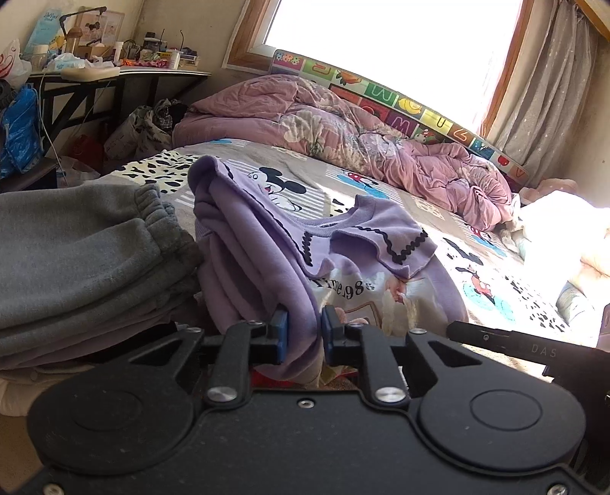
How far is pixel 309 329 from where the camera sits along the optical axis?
132 mm

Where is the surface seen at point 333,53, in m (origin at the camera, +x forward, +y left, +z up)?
(1.311, -0.152, 1.064)

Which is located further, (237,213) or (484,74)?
(484,74)

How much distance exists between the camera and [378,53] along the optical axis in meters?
1.275

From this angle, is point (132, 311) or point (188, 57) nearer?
point (132, 311)

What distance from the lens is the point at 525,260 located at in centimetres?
96.5

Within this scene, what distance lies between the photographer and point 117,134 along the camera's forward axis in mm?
1149

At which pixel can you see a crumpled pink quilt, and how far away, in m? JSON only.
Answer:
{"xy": [343, 126], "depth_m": 1.202}

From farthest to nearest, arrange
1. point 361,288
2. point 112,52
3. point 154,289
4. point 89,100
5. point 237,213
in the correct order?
point 89,100, point 112,52, point 361,288, point 154,289, point 237,213

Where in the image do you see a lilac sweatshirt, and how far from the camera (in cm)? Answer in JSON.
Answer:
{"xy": [259, 251], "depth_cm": 15.0}

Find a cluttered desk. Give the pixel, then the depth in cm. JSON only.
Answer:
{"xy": [114, 72], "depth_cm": 61.2}

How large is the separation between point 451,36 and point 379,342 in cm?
181.6

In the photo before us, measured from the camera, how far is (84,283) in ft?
0.470

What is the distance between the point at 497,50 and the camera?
1.109m

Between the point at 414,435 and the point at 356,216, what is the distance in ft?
0.982

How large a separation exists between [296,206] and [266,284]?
0.535 m

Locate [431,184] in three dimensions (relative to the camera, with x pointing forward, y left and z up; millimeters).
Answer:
(1207, -580, 282)

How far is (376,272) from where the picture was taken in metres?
0.234

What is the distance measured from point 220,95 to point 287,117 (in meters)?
0.399

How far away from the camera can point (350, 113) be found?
49.12 inches
